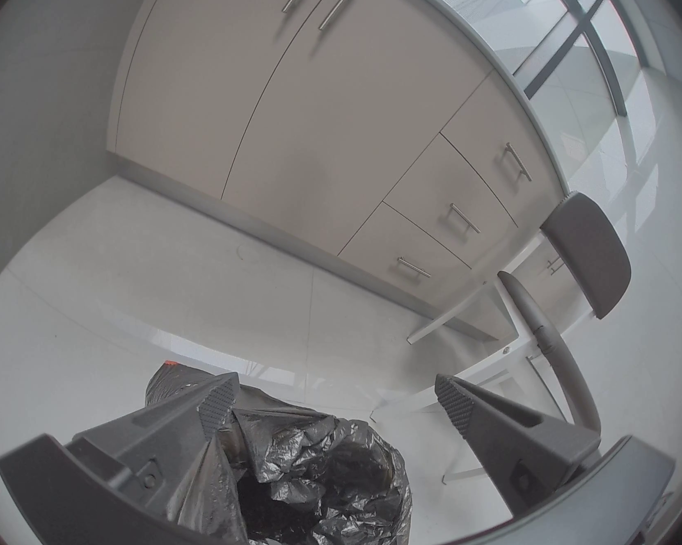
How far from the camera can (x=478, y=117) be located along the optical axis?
0.382 m

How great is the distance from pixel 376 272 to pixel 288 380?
1.457ft

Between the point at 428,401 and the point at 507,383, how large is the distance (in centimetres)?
111.1

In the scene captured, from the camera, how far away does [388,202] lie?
544mm

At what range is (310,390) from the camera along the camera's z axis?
446 millimetres

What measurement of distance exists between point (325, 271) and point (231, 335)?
0.420 metres

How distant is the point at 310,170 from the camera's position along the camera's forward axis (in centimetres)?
47.9

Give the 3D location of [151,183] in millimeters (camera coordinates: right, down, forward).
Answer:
(-596, -283, 493)

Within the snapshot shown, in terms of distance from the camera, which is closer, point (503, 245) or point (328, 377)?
point (328, 377)

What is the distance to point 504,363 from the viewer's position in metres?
0.288

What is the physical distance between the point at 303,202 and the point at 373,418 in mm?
592

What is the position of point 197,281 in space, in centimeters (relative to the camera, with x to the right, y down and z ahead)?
(-34.5, 2.2, 44.9)

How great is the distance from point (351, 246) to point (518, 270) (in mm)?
729

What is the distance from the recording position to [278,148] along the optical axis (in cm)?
43.7

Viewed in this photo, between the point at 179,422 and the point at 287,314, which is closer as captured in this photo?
the point at 179,422

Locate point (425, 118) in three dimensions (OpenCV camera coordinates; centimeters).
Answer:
(19.3, -34.8, 39.7)

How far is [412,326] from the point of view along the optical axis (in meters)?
0.874

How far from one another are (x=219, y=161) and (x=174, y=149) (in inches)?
5.21

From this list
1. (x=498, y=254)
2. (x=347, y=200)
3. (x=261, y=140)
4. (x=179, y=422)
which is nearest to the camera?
(x=179, y=422)

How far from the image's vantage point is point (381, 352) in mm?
666

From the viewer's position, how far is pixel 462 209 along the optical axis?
0.556 metres

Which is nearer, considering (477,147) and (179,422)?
(179,422)

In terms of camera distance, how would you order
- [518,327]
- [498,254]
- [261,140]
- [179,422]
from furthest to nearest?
[498,254] → [261,140] → [518,327] → [179,422]
